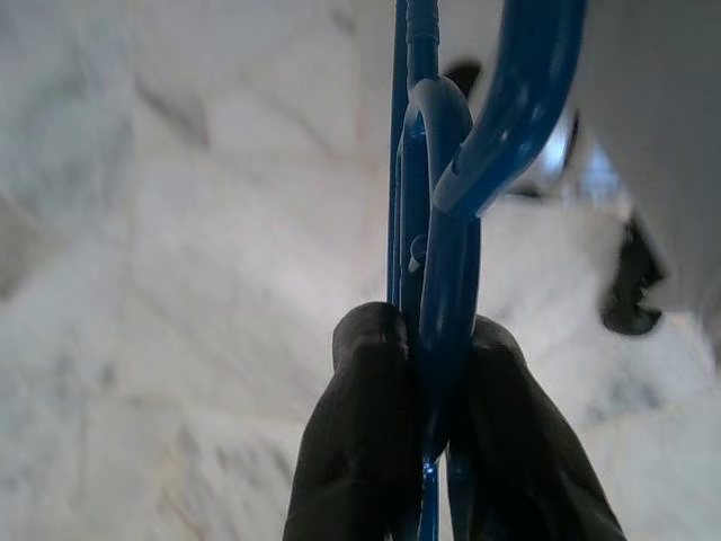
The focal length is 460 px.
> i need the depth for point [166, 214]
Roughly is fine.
About 63 cm.
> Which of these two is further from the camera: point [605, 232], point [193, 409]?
Point [193, 409] sits farther back.
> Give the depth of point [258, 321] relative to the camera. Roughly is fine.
Roughly 66 cm.
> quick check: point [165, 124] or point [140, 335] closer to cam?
Point [165, 124] is in front.
